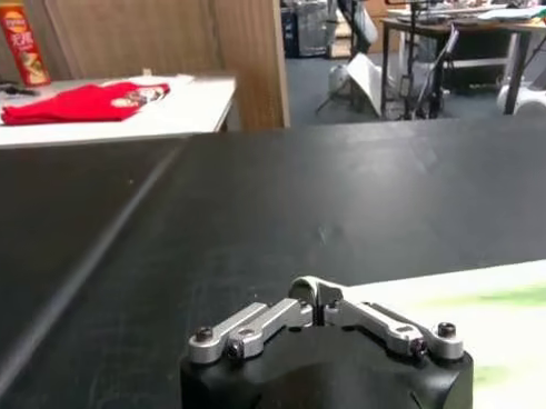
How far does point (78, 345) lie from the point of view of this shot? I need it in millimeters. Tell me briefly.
I'd say 240mm.

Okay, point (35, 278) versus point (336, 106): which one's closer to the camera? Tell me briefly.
Point (35, 278) is closer.

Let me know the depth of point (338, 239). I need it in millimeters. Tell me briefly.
I'd say 312mm.

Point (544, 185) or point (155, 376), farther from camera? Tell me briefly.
Point (544, 185).

